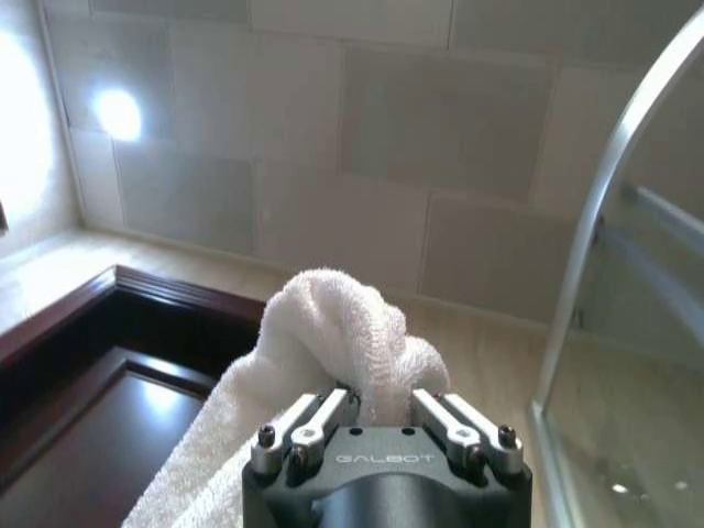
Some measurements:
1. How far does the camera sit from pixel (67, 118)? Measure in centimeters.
139.9 cm
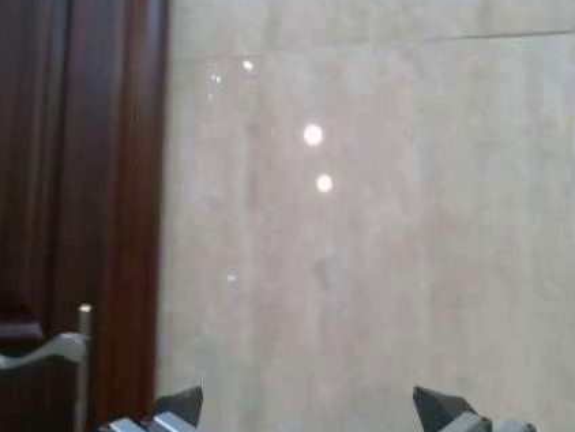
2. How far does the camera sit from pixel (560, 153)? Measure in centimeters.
40.0 cm
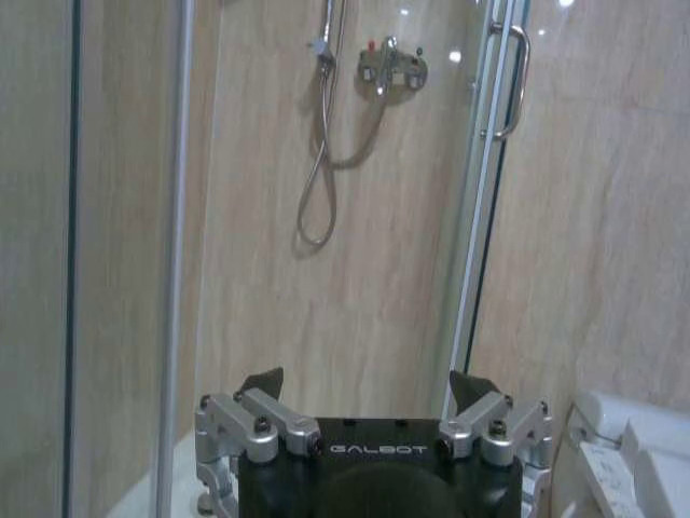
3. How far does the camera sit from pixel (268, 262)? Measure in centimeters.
118.2 cm
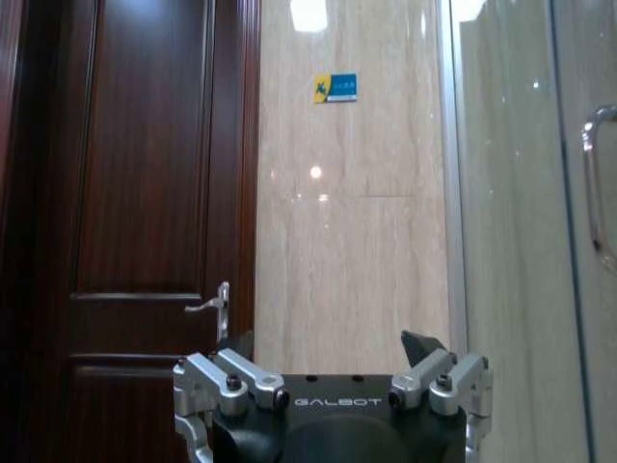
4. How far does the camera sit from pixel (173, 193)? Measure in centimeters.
102.8 cm
